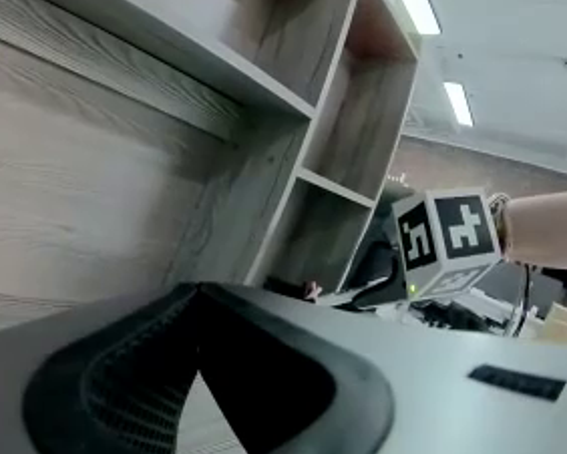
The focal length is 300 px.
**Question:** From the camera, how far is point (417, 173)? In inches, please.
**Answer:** 210.6 inches.

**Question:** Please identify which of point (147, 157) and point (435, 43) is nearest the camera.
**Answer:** Point (147, 157).

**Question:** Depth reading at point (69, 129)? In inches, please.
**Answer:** 9.8 inches.

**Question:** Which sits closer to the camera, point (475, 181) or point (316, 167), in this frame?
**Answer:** Point (316, 167).

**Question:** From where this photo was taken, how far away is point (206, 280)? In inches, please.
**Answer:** 15.5 inches.

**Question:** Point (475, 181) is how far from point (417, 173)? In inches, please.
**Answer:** 38.1 inches.

